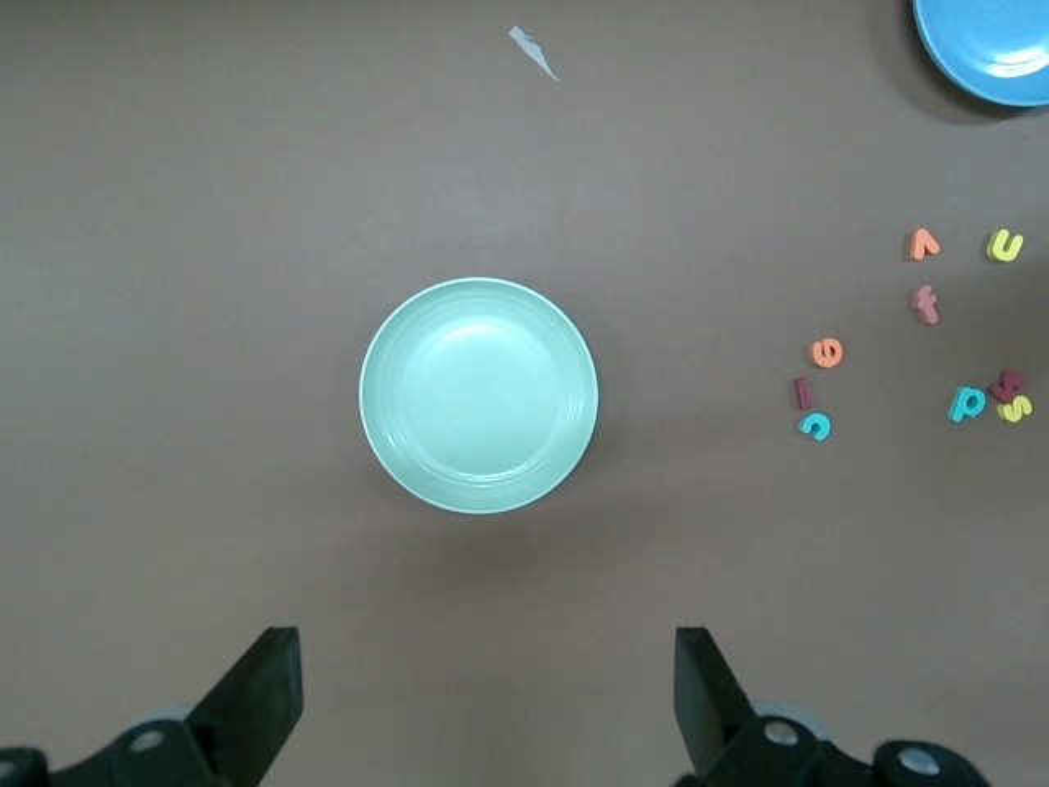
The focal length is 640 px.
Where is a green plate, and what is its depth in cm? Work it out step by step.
Position in the image: (479, 395)
Edges: (359, 395), (599, 395)
Size in pixels = 599 - 359 = 240 px
True size ≈ 19.9 cm
Depth = focal length × true size / size in pixels = 640 × 19.9 / 240 = 53.1 cm
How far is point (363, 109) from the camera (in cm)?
51.9
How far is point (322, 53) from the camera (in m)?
0.512
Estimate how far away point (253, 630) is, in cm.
57.6
